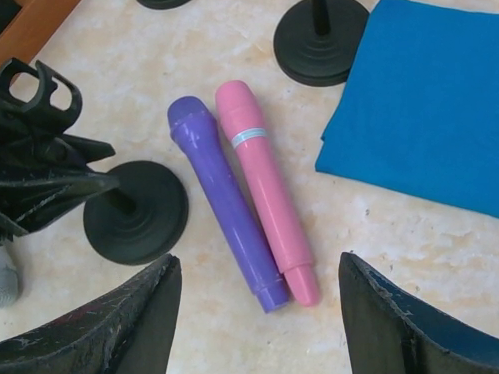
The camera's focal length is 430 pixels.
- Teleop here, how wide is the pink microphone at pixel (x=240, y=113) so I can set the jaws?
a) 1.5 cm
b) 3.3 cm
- b
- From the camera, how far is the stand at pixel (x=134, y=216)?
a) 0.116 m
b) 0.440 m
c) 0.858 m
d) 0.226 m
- b
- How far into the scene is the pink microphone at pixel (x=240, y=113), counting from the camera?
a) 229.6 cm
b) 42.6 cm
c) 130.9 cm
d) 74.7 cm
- b
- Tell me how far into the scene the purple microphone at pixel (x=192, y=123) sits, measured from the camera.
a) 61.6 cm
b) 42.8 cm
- b
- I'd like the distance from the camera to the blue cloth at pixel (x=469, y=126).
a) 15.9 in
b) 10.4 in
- a
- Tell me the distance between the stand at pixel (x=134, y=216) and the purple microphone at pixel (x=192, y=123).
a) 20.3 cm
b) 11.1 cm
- b
